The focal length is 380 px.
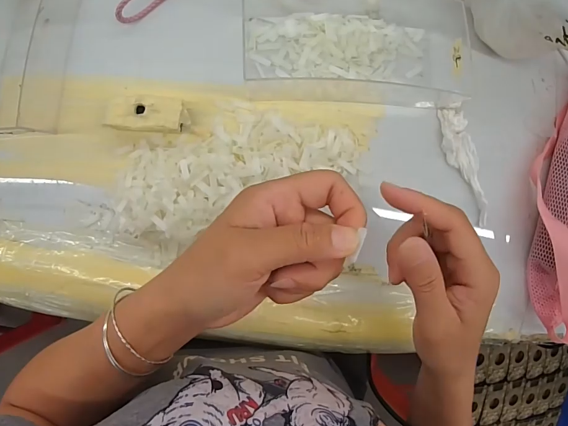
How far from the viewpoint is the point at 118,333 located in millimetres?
228

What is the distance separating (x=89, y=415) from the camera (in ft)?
0.79

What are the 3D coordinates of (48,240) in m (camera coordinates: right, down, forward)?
(-0.221, 0.018, 0.309)

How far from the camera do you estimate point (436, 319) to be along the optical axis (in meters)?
0.21

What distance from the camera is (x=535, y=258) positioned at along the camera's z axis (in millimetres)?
347

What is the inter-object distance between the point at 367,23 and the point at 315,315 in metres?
0.27

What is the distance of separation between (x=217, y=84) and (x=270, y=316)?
0.21 m

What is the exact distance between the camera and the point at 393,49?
1.066 feet

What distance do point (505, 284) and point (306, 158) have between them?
252 millimetres

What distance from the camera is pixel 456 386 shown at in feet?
0.80

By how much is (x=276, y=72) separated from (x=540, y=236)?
12.41 inches

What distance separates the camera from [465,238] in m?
0.21

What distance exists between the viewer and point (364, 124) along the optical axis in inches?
13.10

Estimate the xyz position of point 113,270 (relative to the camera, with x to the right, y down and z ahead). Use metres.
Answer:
(-0.153, 0.048, 0.316)

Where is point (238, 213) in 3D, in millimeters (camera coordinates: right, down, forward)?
(-24, 0, 205)

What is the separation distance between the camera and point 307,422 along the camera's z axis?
0.21 metres

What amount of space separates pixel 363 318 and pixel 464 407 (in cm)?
12.3
